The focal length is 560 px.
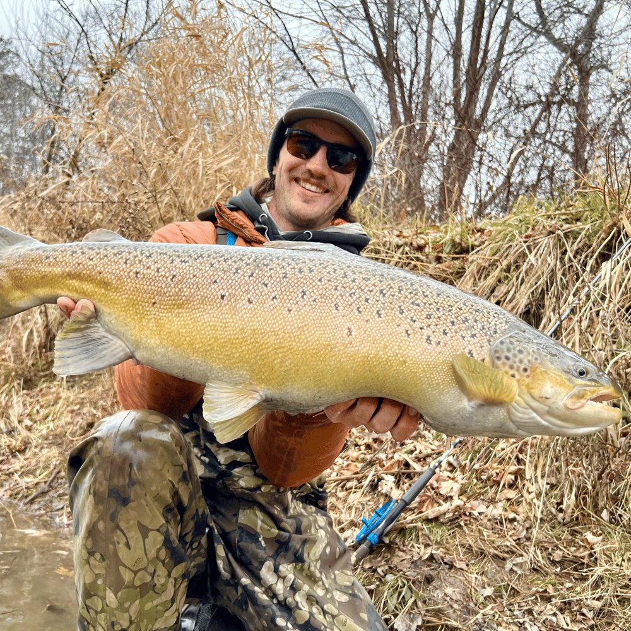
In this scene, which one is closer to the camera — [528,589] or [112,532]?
[112,532]

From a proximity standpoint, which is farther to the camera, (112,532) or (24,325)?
(24,325)

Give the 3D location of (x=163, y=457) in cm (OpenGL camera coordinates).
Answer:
(-58, -54, -213)

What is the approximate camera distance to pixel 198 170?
178 inches

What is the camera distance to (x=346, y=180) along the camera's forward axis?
119 inches

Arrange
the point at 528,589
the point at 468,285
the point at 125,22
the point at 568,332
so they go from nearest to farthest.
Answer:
the point at 528,589 < the point at 568,332 < the point at 468,285 < the point at 125,22

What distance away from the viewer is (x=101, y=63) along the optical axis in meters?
5.01

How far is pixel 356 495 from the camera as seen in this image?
11.8 ft

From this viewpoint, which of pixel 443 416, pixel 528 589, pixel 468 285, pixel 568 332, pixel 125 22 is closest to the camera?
pixel 443 416

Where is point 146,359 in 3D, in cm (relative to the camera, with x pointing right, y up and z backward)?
(-58, -15, -192)

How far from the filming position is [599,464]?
3.00 m

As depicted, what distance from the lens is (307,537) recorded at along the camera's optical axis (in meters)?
2.46

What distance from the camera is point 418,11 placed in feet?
28.0

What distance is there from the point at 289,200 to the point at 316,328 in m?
1.35

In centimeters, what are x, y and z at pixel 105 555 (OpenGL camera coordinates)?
(-77, -87, -204)

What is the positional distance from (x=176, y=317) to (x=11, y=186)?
193 inches

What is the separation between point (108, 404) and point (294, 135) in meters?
2.97

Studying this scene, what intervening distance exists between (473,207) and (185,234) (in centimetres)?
354

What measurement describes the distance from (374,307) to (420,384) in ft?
0.92

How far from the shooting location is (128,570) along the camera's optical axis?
6.72 feet

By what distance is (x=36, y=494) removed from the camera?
4.41m

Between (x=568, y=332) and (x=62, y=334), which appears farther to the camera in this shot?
(x=568, y=332)

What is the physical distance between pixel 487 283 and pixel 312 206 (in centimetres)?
184
